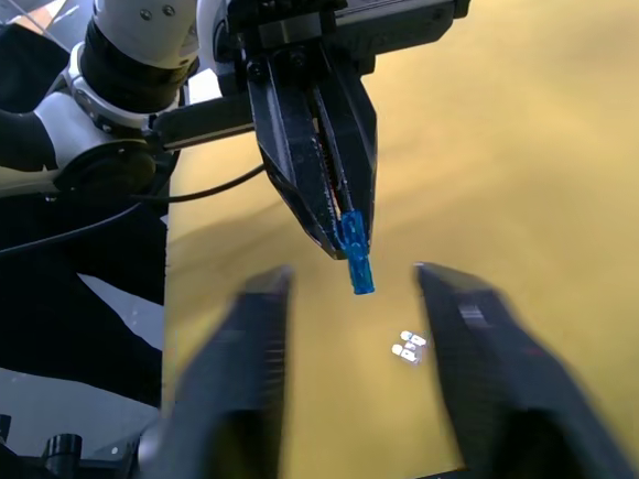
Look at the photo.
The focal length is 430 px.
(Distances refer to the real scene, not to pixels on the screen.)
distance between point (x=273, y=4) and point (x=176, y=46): 132 mm.
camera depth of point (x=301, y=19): 131 mm.
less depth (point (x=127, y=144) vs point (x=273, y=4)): Point (x=273, y=4).
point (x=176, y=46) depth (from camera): 236 mm.
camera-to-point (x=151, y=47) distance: 234 mm.
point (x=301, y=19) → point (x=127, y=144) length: 206 mm.
